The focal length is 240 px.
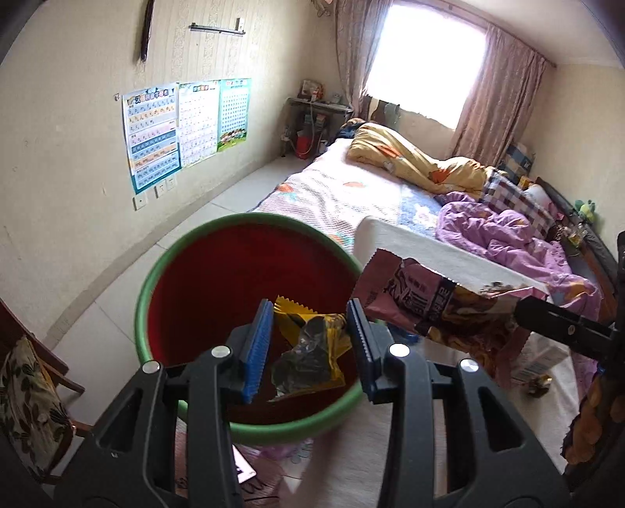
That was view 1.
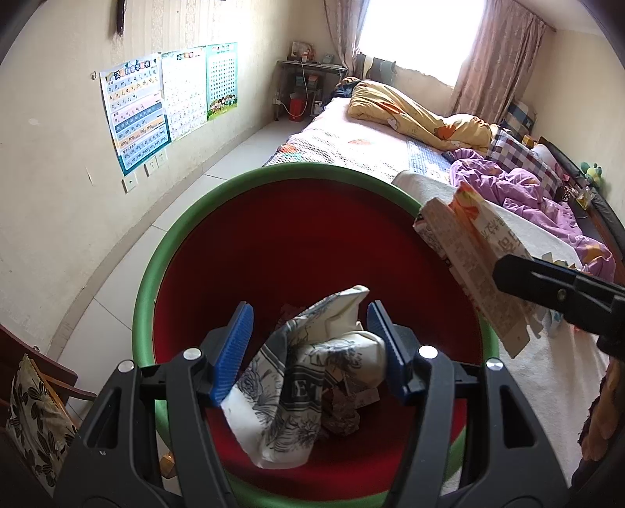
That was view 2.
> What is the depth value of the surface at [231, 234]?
18 centimetres
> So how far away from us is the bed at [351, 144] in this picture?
113 centimetres
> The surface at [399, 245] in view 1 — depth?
39 centimetres
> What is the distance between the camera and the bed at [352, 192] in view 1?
123 centimetres
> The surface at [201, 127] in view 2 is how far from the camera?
138 centimetres
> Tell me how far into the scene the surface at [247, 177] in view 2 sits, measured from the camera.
17 centimetres
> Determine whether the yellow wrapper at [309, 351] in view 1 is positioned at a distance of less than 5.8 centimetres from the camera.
no
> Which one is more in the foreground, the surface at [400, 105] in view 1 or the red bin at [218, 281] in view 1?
the red bin at [218, 281] in view 1
